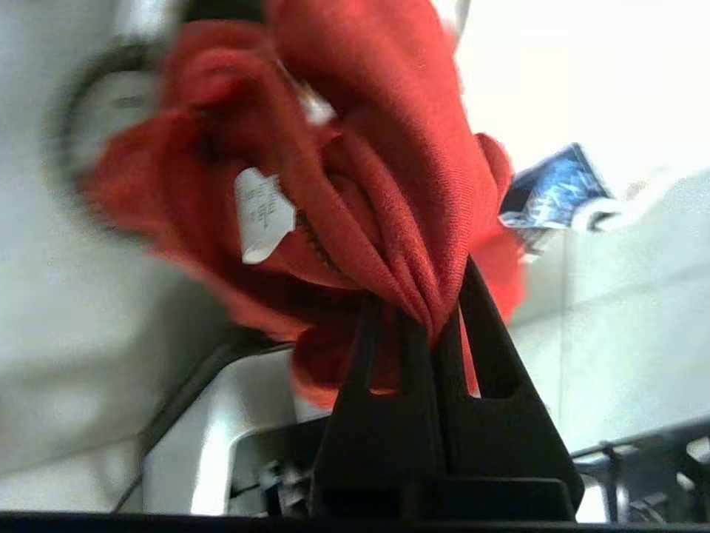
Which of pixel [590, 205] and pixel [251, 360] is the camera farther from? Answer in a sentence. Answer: Pixel [251, 360] is the farther one.
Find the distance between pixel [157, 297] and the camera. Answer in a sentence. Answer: It's roughly 0.698 meters from the lens.
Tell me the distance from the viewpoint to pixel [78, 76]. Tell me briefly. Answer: Roughly 0.587 meters from the viewpoint.
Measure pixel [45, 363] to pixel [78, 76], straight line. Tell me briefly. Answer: Roughly 0.389 meters.
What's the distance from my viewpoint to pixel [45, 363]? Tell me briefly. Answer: 0.686 meters or so.
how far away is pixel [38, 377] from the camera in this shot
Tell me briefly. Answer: Roughly 0.690 meters from the viewpoint.
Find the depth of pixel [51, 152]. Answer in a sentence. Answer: It's roughly 0.607 meters from the lens.
